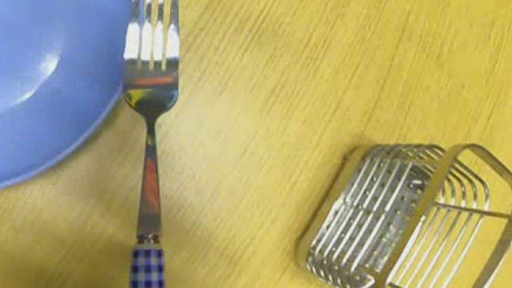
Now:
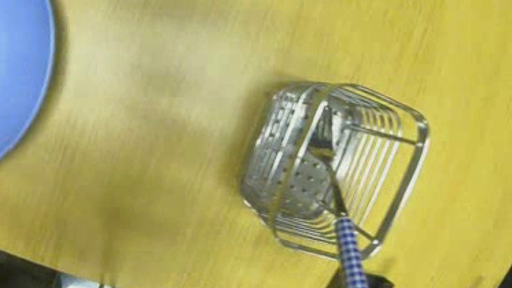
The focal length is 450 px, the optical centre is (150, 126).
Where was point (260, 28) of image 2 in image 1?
[348, 79]
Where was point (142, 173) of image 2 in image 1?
[193, 223]
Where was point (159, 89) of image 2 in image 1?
[234, 130]
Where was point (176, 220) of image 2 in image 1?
[219, 281]
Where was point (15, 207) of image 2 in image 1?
[27, 240]
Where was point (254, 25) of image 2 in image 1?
[343, 75]
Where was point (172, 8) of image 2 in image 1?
[264, 41]
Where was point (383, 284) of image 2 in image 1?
out of view
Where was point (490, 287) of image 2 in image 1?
out of view
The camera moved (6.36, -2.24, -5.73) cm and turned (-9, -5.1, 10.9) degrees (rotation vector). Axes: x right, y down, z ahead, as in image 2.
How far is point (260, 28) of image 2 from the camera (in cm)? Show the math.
In image 1: (348, 79)
Lens distortion: too large to triangulate
Depth ≈ 31.4 cm
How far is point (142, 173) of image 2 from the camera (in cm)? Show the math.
In image 1: (193, 223)
Lens distortion: too large to triangulate
Depth ≈ 32.5 cm
